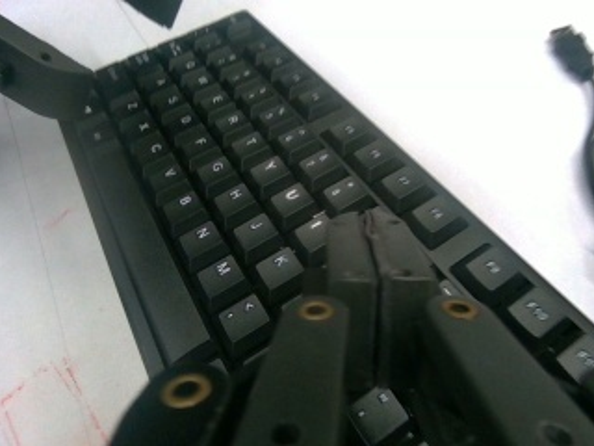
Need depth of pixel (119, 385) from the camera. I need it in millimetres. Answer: 149 mm.
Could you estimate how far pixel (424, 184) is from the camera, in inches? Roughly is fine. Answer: 6 in.
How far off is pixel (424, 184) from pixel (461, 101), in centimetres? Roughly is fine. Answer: 9 cm.
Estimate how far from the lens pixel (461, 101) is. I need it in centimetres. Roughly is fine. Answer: 22 cm.
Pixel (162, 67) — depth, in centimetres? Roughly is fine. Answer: 23 cm.
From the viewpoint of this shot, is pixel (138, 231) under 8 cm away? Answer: No.
